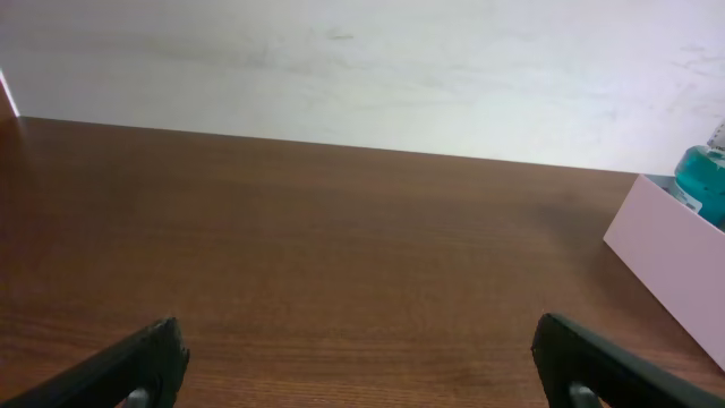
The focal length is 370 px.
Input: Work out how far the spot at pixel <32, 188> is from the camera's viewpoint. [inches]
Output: Somewhere near 16.9 inches.
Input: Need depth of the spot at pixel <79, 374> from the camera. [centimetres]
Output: Estimated at 6.5 centimetres.
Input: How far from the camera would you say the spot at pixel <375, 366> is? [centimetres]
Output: About 27.5 centimetres.
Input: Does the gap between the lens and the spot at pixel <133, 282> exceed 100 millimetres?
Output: yes
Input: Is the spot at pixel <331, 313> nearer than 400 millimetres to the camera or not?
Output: yes
